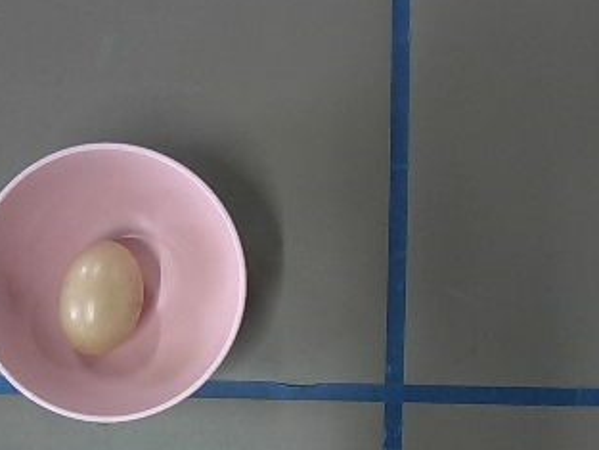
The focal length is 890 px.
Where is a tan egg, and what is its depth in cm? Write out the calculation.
Location: (102, 284)
Edges: (100, 242), (100, 353)
Apparent span = 353 − 242 = 111 px
True span ≈ 5.7 cm
Depth = focal length × true span ÷ apparent span = 890 × 5.7 ÷ 111 = 45.7 cm
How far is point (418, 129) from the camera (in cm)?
47.0
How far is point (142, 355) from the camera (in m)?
0.47
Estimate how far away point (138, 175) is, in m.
0.44
